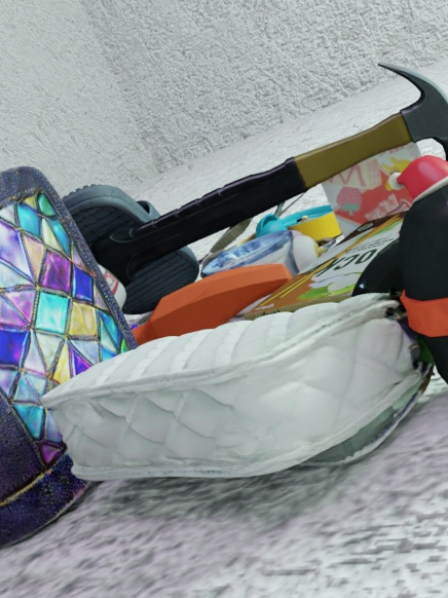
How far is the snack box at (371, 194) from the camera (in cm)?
85.8
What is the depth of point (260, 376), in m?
0.477
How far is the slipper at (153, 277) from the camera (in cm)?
92.3
